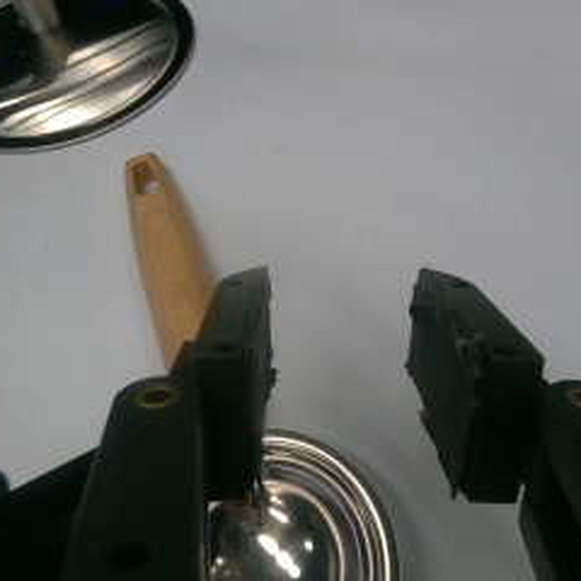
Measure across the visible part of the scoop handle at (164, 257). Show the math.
True span ~ 2.5 cm
Endpoints: (138, 265), (203, 248)
Span in the image = sqrt((203 - 138)**2 + (265 - 248)**2) = 67 px
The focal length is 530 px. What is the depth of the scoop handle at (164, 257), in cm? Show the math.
Distance = focal length * true span / span in the image = 530 * 2.5 / 67 = 19.8 cm
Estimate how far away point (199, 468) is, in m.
0.060
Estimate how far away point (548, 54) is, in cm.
25.5
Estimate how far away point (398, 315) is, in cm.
18.9
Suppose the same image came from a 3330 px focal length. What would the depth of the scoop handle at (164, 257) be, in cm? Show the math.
Distance = focal length * true span / span in the image = 3330 * 2.5 / 67 = 124.3 cm
